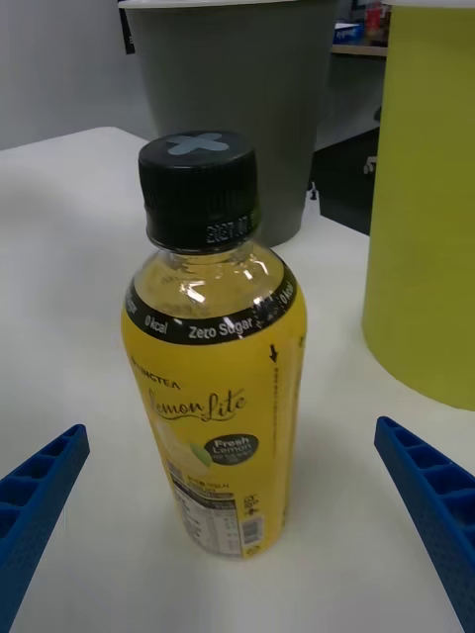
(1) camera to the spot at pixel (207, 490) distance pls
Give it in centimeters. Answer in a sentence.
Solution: The depth of the spot at pixel (207, 490) is 15.6 cm.
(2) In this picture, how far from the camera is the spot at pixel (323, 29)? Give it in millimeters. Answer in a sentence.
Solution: The distance from the camera to the spot at pixel (323, 29) is 319 mm.
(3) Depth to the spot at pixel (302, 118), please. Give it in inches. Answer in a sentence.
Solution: From the lens, the spot at pixel (302, 118) is about 14.4 in away.
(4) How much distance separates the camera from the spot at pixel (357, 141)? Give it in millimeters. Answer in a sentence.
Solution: The range from the camera to the spot at pixel (357, 141) is 3131 mm.
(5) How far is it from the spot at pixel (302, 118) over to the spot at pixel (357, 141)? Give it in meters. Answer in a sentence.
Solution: Between the spot at pixel (302, 118) and the spot at pixel (357, 141), the distance is 3.177 m.
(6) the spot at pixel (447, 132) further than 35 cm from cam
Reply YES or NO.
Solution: NO.
